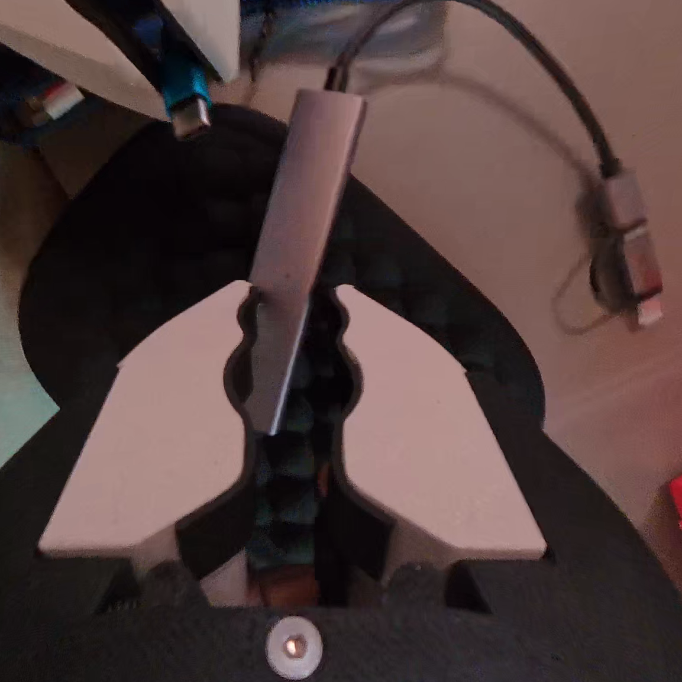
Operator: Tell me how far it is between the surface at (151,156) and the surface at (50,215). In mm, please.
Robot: 46 millimeters.
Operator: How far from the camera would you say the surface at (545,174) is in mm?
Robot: 190 millimeters.
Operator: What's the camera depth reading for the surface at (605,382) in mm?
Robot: 207 millimeters.
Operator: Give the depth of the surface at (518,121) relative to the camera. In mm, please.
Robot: 185 millimeters.
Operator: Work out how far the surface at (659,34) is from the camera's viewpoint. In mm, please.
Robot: 191 millimeters.
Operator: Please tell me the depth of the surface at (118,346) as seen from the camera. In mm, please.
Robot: 151 millimeters.
